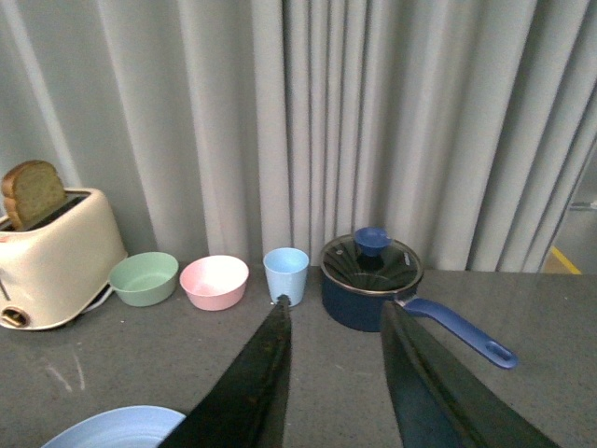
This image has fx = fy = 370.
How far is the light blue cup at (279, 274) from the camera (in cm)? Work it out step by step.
Actual size: about 6.6 cm
Endpoints: (266, 272), (305, 279)
Apparent size = sqrt((305 - 266)^2 + (279 - 272)^2) = 40 px
Distance from the camera = focal length * actual size / apparent size = 370 * 6.6 / 40 = 61.0 cm
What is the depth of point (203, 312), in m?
0.623
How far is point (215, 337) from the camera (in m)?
0.574
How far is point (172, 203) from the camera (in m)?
0.701
